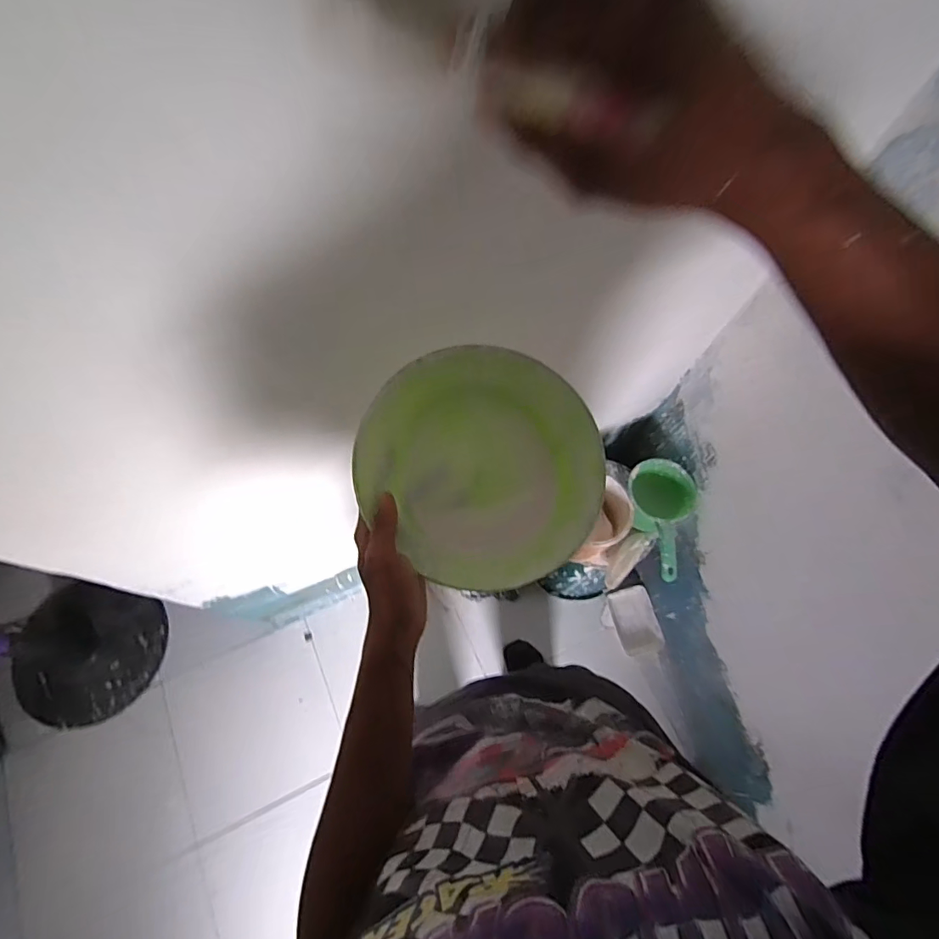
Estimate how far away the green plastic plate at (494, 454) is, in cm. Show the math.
Edges: (351, 468), (605, 468)
Real span ≈ 22.8 cm
Span in the image = 605 - 351 = 254 px
Focal length ≈ 480 px
Distance = focal length * real span / span in the image = 480 * 22.8 / 254 = 43.1 cm
